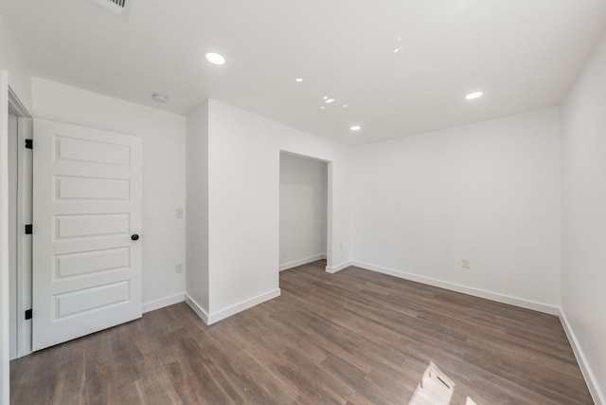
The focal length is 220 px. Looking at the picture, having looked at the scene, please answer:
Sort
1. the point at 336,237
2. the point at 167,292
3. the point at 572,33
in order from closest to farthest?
the point at 572,33
the point at 167,292
the point at 336,237

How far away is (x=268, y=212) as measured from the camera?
302 centimetres

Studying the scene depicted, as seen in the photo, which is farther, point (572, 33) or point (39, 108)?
point (39, 108)

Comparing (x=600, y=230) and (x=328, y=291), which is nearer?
(x=600, y=230)

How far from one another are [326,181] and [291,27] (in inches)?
151

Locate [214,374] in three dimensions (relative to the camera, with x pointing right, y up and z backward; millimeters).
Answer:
(-703, -1362, -1742)

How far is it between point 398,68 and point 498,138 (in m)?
2.15

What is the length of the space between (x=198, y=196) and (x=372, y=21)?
235cm

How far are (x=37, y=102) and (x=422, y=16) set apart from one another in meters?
3.27

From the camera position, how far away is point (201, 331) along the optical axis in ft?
7.52

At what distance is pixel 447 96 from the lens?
7.63 ft

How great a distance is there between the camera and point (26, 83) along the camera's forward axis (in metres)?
1.87

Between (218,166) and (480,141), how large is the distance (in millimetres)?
3531

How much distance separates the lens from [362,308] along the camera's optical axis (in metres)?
2.79

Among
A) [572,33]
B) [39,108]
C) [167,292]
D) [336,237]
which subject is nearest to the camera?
[572,33]

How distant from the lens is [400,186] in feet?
12.8

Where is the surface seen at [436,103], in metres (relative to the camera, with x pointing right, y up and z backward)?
(1.52, 1.13, -2.51)

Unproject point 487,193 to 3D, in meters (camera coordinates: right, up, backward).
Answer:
(2.55, 0.12, -3.04)

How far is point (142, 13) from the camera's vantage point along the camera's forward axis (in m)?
1.33

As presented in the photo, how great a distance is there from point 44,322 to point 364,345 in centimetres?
295

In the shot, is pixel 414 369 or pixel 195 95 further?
pixel 195 95

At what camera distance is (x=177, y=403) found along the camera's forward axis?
4.88 ft

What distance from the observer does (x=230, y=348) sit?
2.03 m
